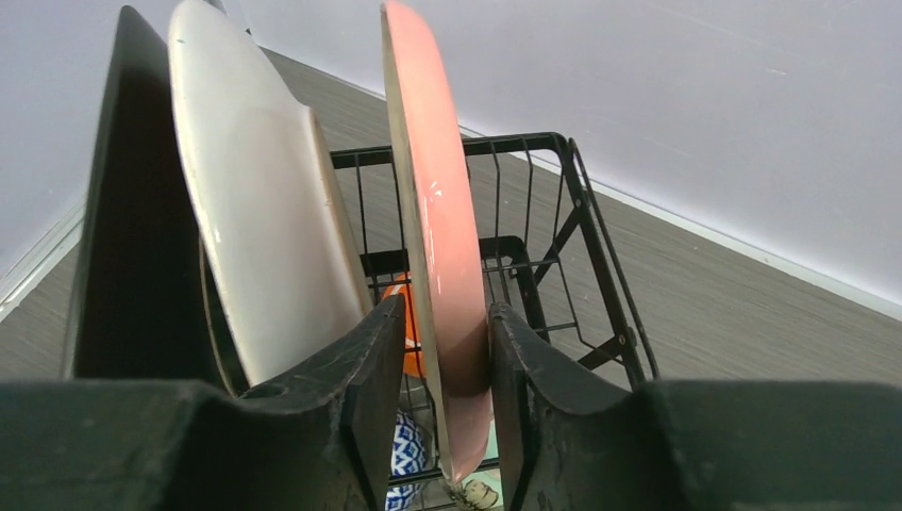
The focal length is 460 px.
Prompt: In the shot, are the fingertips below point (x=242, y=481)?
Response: nope

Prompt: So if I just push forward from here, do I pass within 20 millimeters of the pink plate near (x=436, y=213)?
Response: nope

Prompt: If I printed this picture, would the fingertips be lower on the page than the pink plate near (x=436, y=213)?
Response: yep

